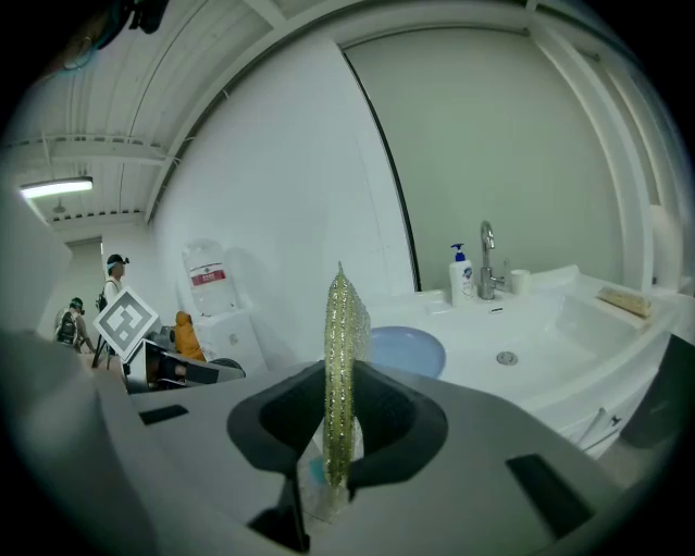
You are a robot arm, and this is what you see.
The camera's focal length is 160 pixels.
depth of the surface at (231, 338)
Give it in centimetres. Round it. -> I'd estimate 80 centimetres.
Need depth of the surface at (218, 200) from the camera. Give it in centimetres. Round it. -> 93 centimetres from the camera.
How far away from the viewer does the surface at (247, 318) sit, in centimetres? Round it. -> It's 94 centimetres away.
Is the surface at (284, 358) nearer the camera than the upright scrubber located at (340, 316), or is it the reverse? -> The upright scrubber located at (340, 316), by the look of it.
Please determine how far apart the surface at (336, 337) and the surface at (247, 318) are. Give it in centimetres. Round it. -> That's roughly 108 centimetres.
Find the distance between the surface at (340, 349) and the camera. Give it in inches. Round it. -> I'd say 4 inches.
